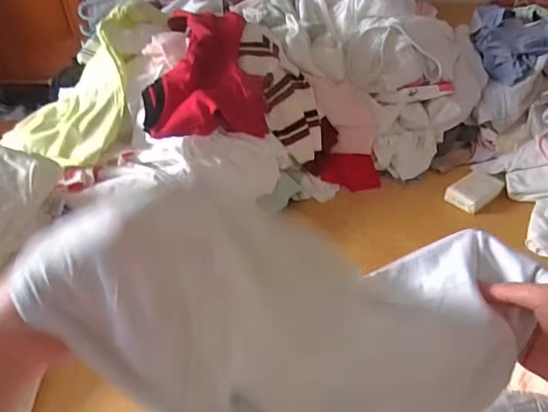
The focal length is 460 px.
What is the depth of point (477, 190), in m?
0.862
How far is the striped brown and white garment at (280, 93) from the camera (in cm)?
88.1
